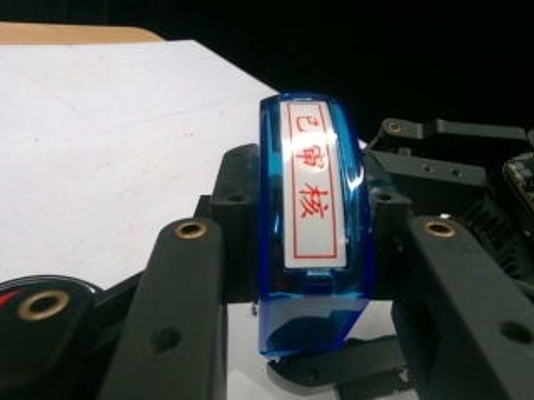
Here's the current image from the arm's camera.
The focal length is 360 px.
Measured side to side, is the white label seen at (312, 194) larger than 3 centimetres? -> No.
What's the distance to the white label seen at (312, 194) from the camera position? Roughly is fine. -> ~0.08 metres.
